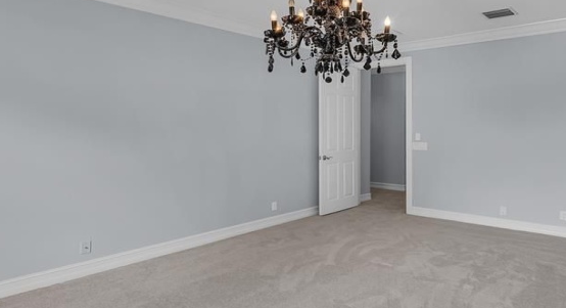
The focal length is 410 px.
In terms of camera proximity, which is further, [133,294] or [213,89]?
[213,89]

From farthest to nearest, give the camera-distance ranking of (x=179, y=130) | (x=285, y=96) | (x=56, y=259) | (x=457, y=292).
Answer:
(x=285, y=96)
(x=179, y=130)
(x=56, y=259)
(x=457, y=292)

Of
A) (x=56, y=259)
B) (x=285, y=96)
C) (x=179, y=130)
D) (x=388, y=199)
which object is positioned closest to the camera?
(x=56, y=259)

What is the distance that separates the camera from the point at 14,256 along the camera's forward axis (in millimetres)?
3645

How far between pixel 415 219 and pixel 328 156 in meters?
1.56

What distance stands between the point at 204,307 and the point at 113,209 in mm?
1518

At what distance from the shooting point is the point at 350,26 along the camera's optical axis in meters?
2.50

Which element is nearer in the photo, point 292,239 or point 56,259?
point 56,259

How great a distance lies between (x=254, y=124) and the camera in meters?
5.29

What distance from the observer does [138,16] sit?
13.8ft

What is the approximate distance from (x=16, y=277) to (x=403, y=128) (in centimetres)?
698

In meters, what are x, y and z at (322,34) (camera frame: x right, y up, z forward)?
(0.27, 0.79, 2.64)

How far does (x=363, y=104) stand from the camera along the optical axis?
7397 mm

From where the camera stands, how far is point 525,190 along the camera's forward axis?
4.88 metres

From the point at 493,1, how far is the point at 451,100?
6.19ft

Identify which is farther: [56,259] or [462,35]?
[462,35]

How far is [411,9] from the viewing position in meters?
4.21

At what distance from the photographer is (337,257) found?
13.8 ft

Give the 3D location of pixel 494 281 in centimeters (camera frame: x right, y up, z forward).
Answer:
(183, -110, 338)

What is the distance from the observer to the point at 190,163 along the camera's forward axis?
469 cm

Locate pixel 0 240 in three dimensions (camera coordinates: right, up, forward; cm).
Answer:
(-219, -67, 357)

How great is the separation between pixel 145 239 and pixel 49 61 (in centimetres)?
189

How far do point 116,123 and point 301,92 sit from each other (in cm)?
259
